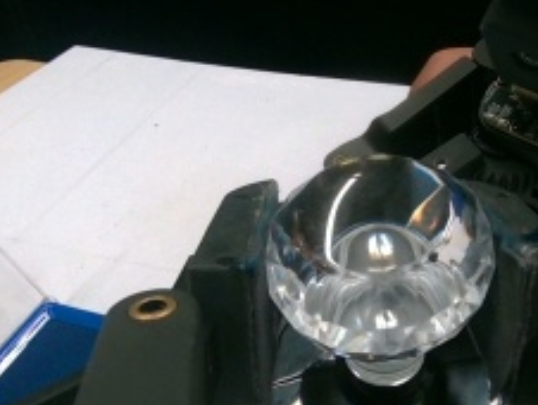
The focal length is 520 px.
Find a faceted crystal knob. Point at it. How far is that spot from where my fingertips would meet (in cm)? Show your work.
Where the fingertips would meet: pixel (363, 237), depth ≈ 10.8 cm
Faceted crystal knob: pixel (379, 253), depth ≈ 7.7 cm
Forward = object depth − fingertip depth = 7.7 − 10.8 = -3.1 cm
Right of the fingertips ≈ 0.1 cm
Down from the fingertips ≈ 0.4 cm
Straight-line distance = √(forward² + right² + down²) = √((-3.1)² + 0.1² + 0.4²) = 3.1 cm
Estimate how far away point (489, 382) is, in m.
0.100
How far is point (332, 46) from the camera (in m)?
0.822
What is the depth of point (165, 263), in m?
0.309
